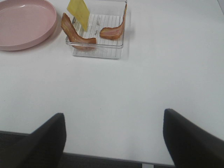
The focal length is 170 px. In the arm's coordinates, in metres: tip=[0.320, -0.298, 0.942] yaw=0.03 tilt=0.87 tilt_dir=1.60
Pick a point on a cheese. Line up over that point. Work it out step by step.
Cheese: pixel (79, 12)
Spot straight below the gripper: (107, 154)
Gap right in the image: about -0.079 m
Gap up in the image: about 0.337 m
Image right, in the arm's axes = (cos(yaw), sin(yaw)) = (cos(0.03), sin(0.03)) = (1.000, 0.030)
Image up, in the arm's axes = (-sin(yaw), cos(yaw)) = (-0.030, 1.000)
Move = gap right * image right + gap up * image up = -0.079 * (1.000, 0.030) + 0.337 * (-0.030, 1.000) = (-0.089, 0.335) m
Target = tip + move = (0.320, -0.298) + (-0.089, 0.335) = (0.231, 0.037) m
Distance to move = sqrt((-0.089)^2 + 0.335^2) = 0.347 m
Lined up already (within 0.02 m)? 0.347 >= 0.02, so no
